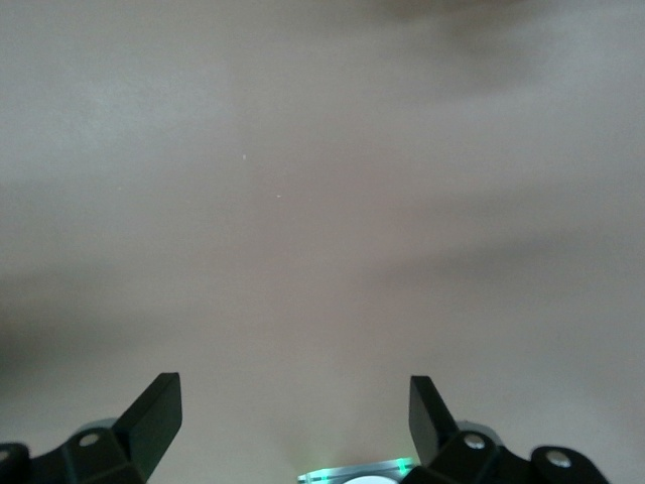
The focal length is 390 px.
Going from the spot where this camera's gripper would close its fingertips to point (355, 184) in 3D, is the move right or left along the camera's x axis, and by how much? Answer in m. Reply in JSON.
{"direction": "right", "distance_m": 0.052}

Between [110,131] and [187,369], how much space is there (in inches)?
14.18

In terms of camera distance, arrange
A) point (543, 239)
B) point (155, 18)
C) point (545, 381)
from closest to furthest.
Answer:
1. point (155, 18)
2. point (543, 239)
3. point (545, 381)

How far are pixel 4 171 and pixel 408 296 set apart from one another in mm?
580

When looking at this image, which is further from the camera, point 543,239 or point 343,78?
point 543,239

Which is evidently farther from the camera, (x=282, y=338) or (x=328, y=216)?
(x=282, y=338)

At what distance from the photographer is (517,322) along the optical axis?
589 mm

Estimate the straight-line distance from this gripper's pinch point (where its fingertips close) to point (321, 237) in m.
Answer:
0.391

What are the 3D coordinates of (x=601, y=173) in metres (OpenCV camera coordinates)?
(0.381, -0.096, 0.532)

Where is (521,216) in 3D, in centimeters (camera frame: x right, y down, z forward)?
(27.6, -3.8, 54.6)

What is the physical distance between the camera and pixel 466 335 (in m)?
0.594

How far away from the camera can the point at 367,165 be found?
523 millimetres

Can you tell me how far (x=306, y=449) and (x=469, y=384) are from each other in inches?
11.25

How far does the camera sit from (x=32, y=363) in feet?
1.938

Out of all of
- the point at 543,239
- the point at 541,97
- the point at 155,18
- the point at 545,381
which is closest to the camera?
the point at 155,18

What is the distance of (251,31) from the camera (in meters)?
0.477

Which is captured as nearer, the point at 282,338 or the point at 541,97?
the point at 541,97

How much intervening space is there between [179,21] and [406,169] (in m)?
0.339

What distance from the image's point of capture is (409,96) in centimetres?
50.1

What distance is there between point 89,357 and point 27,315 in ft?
0.348

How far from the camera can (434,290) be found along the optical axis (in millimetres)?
573

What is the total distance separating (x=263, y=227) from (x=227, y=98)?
174 millimetres

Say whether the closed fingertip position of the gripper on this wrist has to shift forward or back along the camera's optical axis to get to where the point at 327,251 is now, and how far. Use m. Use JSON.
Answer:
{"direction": "forward", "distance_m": 0.390}

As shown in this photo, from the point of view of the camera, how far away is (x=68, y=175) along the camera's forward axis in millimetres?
518

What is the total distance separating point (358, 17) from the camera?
1.560 ft

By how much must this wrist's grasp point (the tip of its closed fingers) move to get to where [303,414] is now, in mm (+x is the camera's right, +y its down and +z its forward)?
(-23, 216, 462)

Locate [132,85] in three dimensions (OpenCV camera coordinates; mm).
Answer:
(-244, -201, 490)
